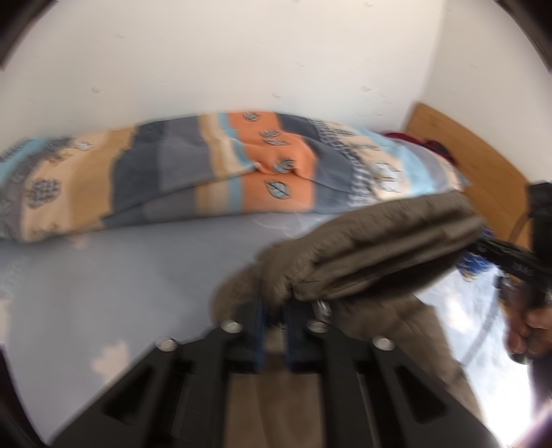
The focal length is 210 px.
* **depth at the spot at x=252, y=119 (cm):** 65.3
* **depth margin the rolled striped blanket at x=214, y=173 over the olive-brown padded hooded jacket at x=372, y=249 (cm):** 31.6
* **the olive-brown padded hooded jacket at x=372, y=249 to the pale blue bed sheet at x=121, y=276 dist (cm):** 40.0
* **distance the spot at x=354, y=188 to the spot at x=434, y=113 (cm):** 90.1
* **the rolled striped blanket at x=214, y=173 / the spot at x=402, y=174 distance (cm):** 51.2
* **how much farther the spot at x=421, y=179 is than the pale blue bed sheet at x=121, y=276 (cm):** 23.0
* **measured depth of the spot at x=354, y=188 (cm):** 52.5
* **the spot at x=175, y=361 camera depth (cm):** 5.7
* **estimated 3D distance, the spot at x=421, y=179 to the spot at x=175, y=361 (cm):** 72.0
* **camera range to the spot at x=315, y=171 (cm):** 48.3
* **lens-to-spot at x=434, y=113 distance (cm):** 78.9
